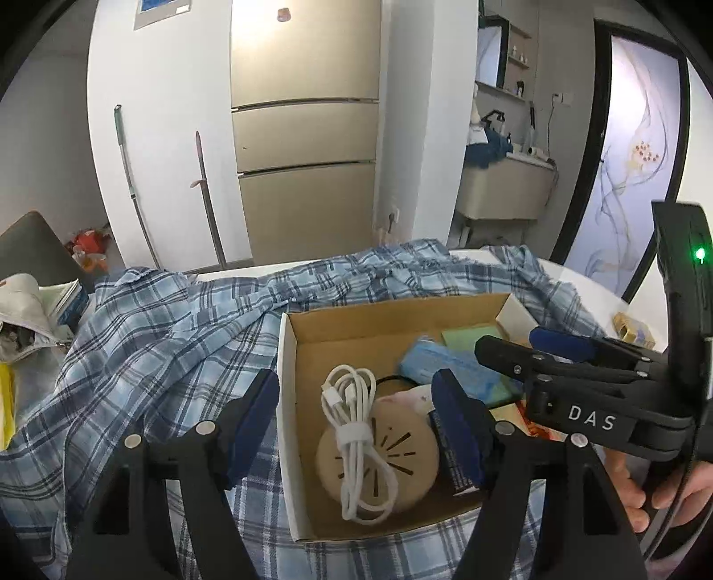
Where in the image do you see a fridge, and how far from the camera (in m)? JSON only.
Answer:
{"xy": [308, 134], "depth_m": 0.827}

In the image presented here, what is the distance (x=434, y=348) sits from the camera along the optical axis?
0.725ft

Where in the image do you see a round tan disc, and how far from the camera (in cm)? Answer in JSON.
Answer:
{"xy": [410, 451], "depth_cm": 15.4}

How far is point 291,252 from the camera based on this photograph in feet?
3.663

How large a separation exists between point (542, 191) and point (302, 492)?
6.307 feet

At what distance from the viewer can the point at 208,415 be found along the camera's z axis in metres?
0.188

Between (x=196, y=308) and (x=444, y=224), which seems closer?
(x=196, y=308)

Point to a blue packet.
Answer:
(450,366)

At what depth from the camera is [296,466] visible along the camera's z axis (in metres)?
0.153

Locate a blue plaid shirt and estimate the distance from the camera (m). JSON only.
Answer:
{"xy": [156, 348], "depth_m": 0.220}

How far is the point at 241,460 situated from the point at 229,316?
0.758 ft

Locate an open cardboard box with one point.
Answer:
[285,402]

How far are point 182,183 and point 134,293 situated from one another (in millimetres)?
1274

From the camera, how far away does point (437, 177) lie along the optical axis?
1.170 m

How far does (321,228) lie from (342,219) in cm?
9.4

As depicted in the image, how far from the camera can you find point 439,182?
1.188m

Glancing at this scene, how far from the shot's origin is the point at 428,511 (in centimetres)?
14.1

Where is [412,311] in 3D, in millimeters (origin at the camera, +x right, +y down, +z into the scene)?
(54, 10, 260)

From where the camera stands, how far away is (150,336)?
0.760ft

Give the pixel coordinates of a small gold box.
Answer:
[633, 330]

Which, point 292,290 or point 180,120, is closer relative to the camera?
point 292,290

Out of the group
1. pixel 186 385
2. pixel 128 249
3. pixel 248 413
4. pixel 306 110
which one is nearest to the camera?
pixel 248 413

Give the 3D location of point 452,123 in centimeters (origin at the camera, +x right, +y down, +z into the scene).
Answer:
(43.7, -80.4, 99.6)
